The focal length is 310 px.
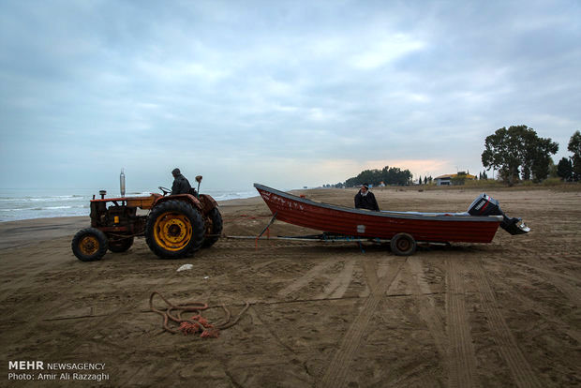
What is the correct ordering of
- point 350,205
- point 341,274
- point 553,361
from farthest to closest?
point 350,205
point 341,274
point 553,361

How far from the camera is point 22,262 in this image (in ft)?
17.4

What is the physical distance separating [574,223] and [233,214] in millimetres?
11618

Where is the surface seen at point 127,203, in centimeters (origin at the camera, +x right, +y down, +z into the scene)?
(-303, 18, 570)

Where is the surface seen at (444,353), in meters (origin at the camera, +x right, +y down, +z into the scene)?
(1.13, 1.17, 2.25)

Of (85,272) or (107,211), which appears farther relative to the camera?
(107,211)

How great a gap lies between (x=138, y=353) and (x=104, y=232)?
405 cm

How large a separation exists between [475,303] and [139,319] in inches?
132

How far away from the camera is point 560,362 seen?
2119mm

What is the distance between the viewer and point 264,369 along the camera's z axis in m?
2.09

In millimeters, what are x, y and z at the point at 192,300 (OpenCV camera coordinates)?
(-1064, 1156, 3330)

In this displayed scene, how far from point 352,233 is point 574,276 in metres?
2.97

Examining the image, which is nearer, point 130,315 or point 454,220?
point 130,315

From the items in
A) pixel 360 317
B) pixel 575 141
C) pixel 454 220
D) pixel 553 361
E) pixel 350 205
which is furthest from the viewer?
pixel 575 141

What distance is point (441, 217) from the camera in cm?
516

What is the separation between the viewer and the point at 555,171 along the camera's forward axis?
49.1 m

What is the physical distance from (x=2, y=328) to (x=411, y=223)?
531 cm

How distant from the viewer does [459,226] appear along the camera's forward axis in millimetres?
5188

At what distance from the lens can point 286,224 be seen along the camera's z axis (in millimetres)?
9945

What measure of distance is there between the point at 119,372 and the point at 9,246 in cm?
733

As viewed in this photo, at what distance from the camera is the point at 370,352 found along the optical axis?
7.45ft

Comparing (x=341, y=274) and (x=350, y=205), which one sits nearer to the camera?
(x=341, y=274)

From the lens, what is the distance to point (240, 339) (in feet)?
8.16
